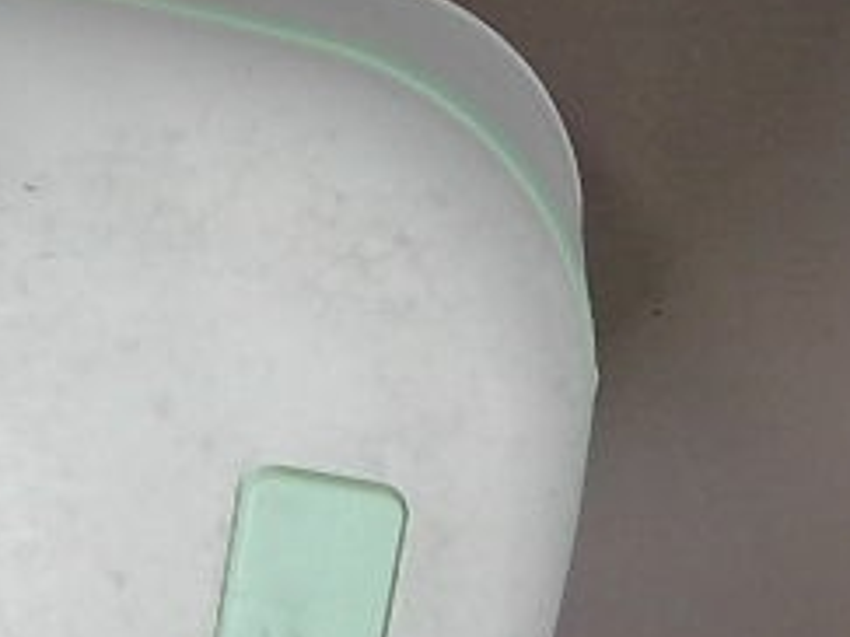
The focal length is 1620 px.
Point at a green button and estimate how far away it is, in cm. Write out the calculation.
Position in the image: (313, 537)
Edge pixels: (225, 596), (387, 623)
Size in pixels = √((387 − 225)² + (623 − 596)²) = 164 px
True size ≈ 2.5 cm
Distance from the camera = focal length × true size / size in pixels = 1620 × 2.5 / 164 = 24.7 cm
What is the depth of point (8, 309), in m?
0.245
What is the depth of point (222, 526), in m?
0.249
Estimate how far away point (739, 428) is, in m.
0.437
